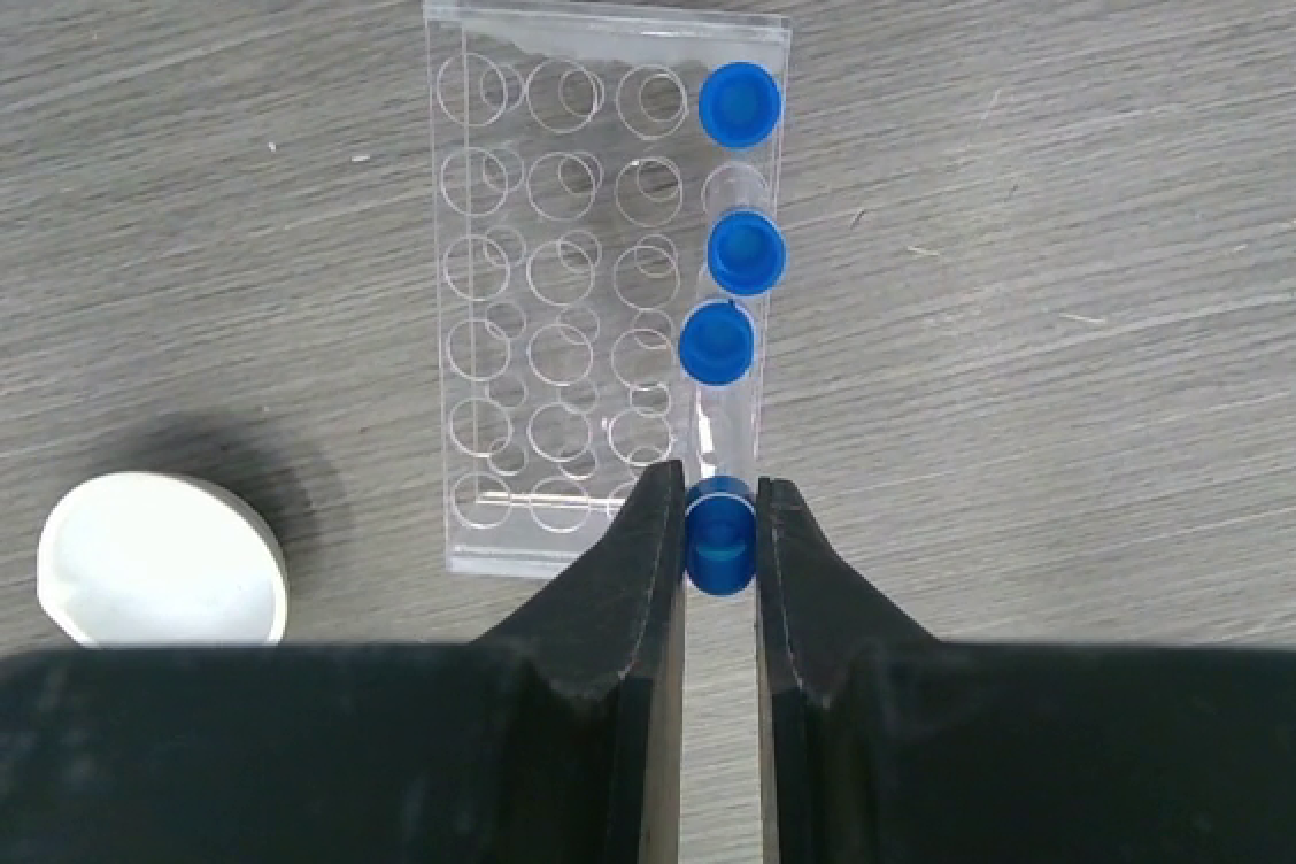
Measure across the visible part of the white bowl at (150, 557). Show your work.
Real size ≈ 6.5 cm
Opposite edges: (37, 560), (283, 560)
Size in pixels = 283 − 37 = 246 px
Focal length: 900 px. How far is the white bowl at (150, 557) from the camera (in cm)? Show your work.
Distance from the camera = focal length × real size / size in pixels = 900 × 6.5 / 246 = 23.8 cm
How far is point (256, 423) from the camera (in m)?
0.245
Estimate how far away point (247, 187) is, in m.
0.224
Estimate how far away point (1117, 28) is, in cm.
21.5
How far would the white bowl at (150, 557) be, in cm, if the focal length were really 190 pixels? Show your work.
Distance from the camera = focal length × real size / size in pixels = 190 × 6.5 / 246 = 5.0 cm
